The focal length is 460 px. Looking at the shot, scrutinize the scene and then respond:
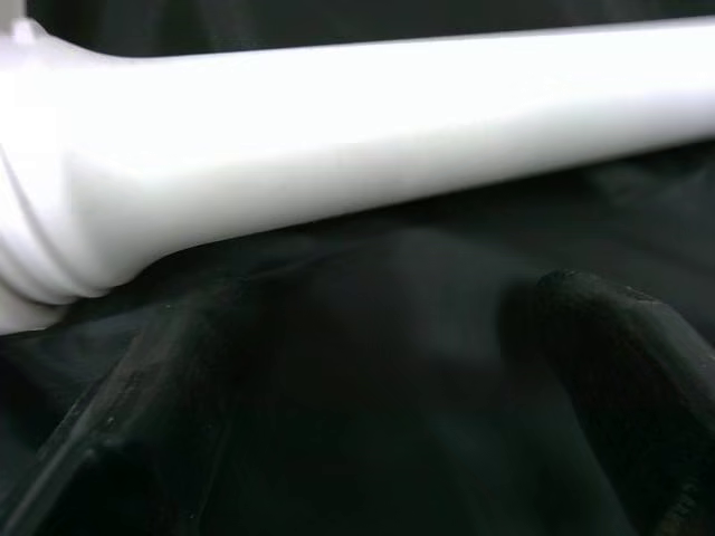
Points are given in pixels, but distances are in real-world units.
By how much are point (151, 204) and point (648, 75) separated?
4.53 inches

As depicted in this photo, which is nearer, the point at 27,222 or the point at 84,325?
the point at 27,222

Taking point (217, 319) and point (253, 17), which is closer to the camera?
point (217, 319)

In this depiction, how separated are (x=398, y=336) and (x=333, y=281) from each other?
0.063 ft

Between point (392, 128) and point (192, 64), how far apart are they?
0.123ft

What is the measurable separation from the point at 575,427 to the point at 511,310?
0.097ft

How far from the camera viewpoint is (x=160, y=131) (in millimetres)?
72

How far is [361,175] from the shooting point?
0.291 feet

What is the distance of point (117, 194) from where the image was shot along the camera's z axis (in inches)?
2.76

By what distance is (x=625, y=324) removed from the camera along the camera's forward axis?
0.070 m

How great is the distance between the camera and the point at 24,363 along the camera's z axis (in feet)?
0.292

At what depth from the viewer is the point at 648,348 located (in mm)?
65

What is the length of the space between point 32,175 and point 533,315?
9.2cm

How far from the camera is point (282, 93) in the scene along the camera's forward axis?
8.0cm

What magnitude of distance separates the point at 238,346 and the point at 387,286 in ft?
0.128

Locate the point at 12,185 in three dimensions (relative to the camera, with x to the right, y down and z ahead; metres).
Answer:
(-0.052, -0.012, 0.066)

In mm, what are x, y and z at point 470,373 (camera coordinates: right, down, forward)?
(24, 24, 103)

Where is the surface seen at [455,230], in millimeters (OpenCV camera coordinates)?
(23, -9, 114)

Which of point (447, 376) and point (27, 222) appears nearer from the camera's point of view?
point (27, 222)

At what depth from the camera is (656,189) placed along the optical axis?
0.135 metres

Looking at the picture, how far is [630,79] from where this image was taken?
0.351ft
